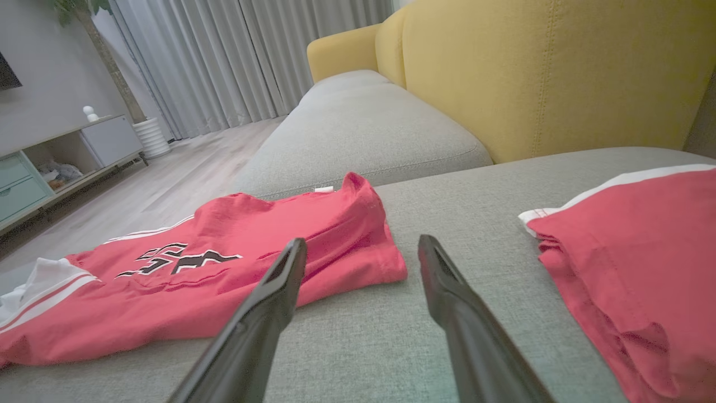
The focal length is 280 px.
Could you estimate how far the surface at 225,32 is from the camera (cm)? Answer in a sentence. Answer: Looking through the camera, the surface at 225,32 is about 295.5 centimetres away.
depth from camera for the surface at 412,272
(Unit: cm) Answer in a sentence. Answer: The z-distance from the camera to the surface at 412,272 is 20.0 centimetres.
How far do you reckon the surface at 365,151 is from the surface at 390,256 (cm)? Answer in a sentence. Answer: The surface at 365,151 and the surface at 390,256 are 38.6 centimetres apart.
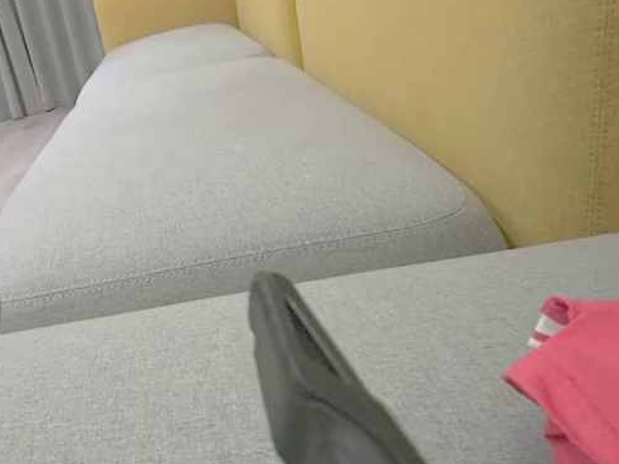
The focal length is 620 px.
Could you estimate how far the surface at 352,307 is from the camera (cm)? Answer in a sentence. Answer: Looking through the camera, the surface at 352,307 is about 39.9 centimetres away.
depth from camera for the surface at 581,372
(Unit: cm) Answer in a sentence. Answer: The z-distance from the camera to the surface at 581,372 is 24.2 centimetres.
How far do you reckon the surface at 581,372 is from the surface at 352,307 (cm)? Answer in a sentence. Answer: The surface at 581,372 and the surface at 352,307 are 17.0 centimetres apart.
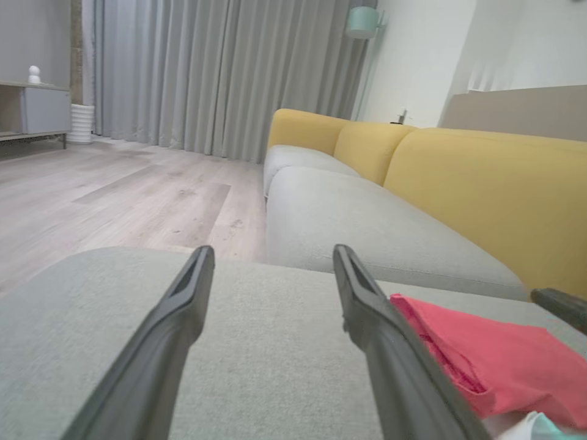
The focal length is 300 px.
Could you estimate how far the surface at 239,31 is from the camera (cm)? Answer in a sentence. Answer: Looking through the camera, the surface at 239,31 is about 321.5 centimetres away.
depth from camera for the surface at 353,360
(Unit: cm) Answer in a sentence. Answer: The z-distance from the camera to the surface at 353,360 is 27.3 centimetres.
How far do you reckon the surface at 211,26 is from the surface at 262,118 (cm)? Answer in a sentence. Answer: The surface at 211,26 and the surface at 262,118 are 107.8 centimetres apart.
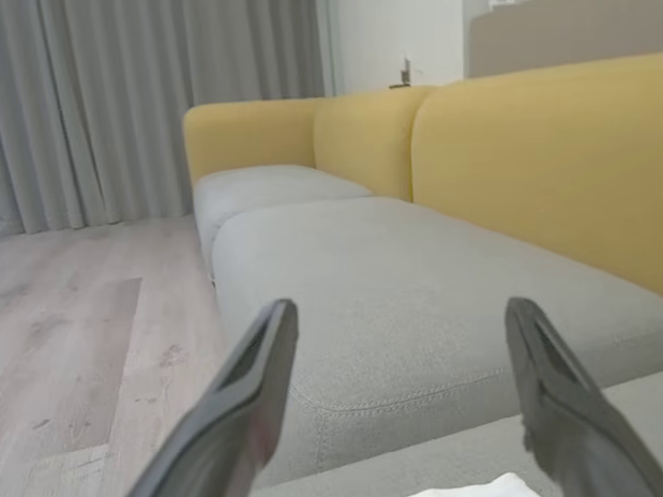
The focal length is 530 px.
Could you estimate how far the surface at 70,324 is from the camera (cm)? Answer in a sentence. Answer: Looking through the camera, the surface at 70,324 is about 174.9 centimetres away.
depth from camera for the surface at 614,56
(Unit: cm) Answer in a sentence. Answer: The z-distance from the camera to the surface at 614,56 is 115.7 centimetres.
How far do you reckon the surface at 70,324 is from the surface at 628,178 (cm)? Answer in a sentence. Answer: The surface at 70,324 and the surface at 628,178 are 165.4 centimetres apart.
